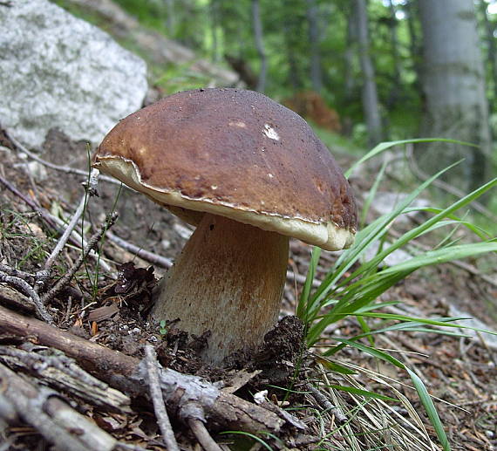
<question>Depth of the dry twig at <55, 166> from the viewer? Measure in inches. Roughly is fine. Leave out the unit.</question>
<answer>16</answer>
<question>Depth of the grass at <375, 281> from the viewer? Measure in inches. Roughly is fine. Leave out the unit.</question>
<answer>13</answer>
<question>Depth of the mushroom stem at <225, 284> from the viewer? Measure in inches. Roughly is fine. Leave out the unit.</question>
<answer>12</answer>
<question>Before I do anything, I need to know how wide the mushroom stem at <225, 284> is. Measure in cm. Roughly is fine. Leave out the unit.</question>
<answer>5</answer>
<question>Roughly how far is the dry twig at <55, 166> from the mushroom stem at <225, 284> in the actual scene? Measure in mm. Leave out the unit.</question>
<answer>155</answer>
